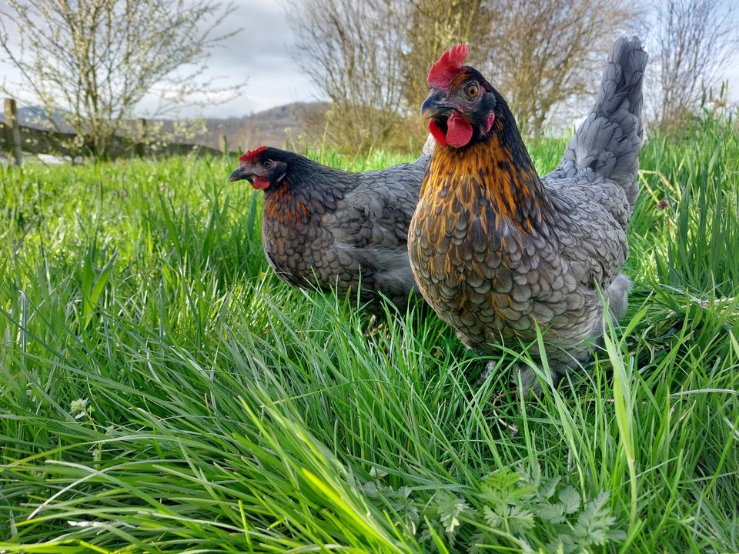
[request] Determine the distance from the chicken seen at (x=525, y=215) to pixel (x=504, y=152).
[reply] roughly 0.068 meters
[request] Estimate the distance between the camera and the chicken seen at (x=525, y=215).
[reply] roughly 0.613 meters
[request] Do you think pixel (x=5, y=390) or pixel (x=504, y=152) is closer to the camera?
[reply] pixel (x=5, y=390)
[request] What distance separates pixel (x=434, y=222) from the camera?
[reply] roughly 0.602 meters
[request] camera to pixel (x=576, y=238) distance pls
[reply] roughly 0.646 meters
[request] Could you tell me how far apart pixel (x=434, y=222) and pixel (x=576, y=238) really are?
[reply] roughly 0.164 meters
